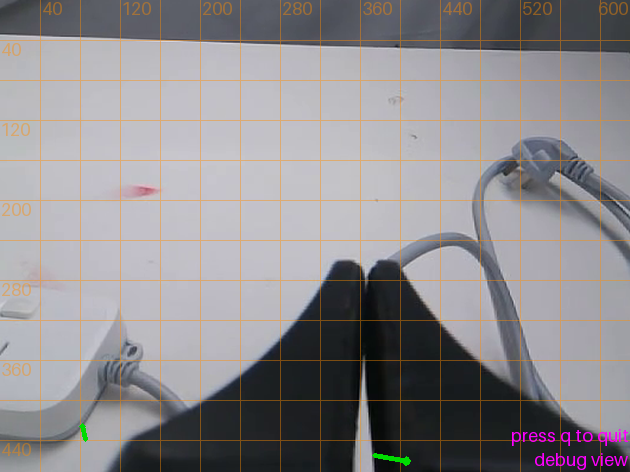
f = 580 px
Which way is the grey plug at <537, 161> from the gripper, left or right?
right
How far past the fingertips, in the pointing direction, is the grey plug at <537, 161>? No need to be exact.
around 12 inches
